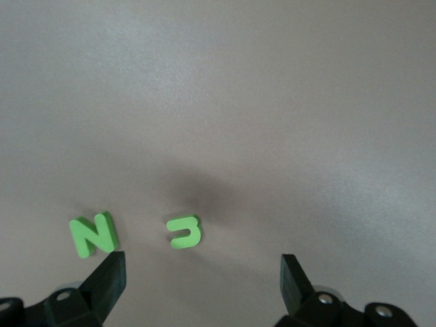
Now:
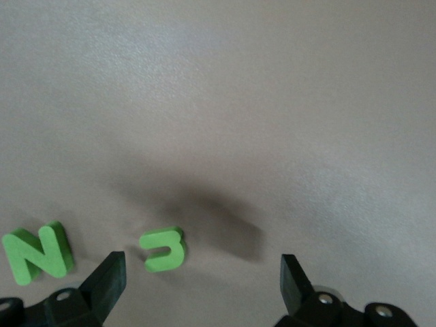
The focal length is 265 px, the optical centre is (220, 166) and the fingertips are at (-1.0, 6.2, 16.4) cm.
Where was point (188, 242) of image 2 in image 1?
[204, 226]
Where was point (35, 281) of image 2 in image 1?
[91, 255]
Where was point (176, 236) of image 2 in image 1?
[194, 221]
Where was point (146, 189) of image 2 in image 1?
[171, 186]
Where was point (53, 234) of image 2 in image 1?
[104, 220]
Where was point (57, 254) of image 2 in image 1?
[107, 235]
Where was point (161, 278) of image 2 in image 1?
[184, 253]
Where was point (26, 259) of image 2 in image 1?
[86, 239]
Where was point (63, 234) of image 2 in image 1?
[111, 220]
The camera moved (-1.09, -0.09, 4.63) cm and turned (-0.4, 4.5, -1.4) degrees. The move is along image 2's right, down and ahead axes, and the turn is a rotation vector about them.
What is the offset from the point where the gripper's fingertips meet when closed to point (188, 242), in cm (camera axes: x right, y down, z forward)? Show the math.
Same point in image 1: (204, 226)
Lens distortion: small
With the camera's turn undone = (204, 226) rotated by (0.4, -4.5, 1.4) degrees = (182, 224)
Disparity in y = 224 - 242 = -18 px
Pixels from centre = 224 - 166 = 58 px
Depth = (focal length * move down - pixels from centre * move ahead) / disparity = (265 * (-0.09) - 58 * 4.63) / (-18) = (-23.85 - 268.54) / (-18) = -292.39 / (-18) = 16.2 cm
Right of the camera = (x - centre x) * depth / focal length = (188 - 220) * 16.2 / 265 = -2.0 cm
Down from the camera = (y - centre y) * depth / focal length = (242 - 166) * 16.2 / 265 = 4.6 cm
From the fingertips = (right, down, depth) - fingertips = (-2.0, 4.6, 16.2) - (-1.0, 6.2, 16.4) = (-1.0, -1.6, -0.2) cm
Between the fingers? maybe
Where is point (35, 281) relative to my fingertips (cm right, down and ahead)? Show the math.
Same point in image 1: (91, 255)
Lens distortion: small
With the camera's turn undone = (91, 255) rotated by (0.4, -4.5, 1.4) degrees = (62, 253)
Disparity in y = 253 - 281 = -28 px
Pixels from centre = 253 - 166 = 87 px
Depth = (focal length * move down - pixels from centre * move ahead) / disparity = (265 * (-0.09) - 87 * 4.63) / (-28) = (-23.85 - 402.81) / (-28) = -426.66 / (-28) = 15.2 cm
Right of the camera = (x - centre x) * depth / focal length = (35 - 220) * 15.2 / 265 = -10.6 cm
Down from the camera = (y - centre y) * depth / focal length = (281 - 166) * 15.2 / 265 = 6.6 cm
From the fingertips = (right, down, depth) - fingertips = (-10.6, 6.6, 15.2) - (-1.0, 6.2, 16.4) = (-9.6, 0.4, -1.2) cm
Between the fingers? no
